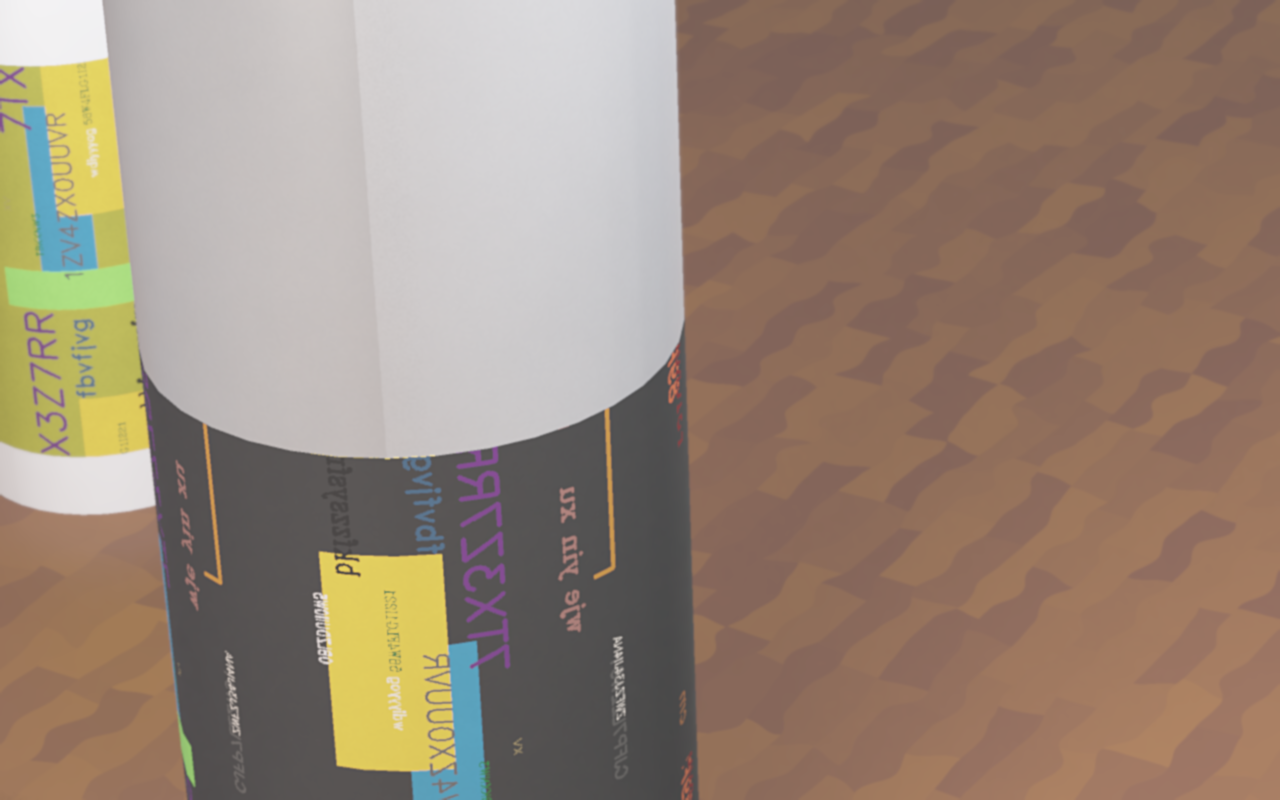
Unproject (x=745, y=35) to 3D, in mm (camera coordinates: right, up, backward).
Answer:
(30, 105, -1106)

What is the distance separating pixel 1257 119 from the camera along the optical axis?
3.430ft

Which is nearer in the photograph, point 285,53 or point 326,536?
point 285,53

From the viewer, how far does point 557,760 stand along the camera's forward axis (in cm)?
61.9

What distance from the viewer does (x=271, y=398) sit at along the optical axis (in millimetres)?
585

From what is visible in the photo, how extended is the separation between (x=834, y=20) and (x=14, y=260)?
0.336 m

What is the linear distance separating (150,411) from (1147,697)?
0.879 feet

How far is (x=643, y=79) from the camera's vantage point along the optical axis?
0.581 metres

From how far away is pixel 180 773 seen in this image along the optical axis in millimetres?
787

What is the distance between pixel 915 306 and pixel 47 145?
0.233 metres

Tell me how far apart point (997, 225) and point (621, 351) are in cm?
41.2

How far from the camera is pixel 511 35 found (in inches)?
21.93

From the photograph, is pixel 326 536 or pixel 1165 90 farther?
pixel 1165 90

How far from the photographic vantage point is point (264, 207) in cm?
56.9

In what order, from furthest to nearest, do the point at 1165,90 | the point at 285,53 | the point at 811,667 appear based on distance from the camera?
1. the point at 1165,90
2. the point at 811,667
3. the point at 285,53

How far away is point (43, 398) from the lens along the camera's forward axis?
867mm

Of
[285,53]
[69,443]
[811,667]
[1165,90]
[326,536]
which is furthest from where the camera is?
[1165,90]

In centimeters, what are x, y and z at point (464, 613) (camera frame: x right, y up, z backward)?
(-2.7, -3.3, -60.0)

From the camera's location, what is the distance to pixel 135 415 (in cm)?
87.0

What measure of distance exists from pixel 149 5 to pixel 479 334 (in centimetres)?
6.9

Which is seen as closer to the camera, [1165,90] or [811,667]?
[811,667]

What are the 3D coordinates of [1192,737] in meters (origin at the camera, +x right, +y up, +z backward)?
(0.113, -0.069, -0.787)

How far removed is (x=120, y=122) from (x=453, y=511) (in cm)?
7.8
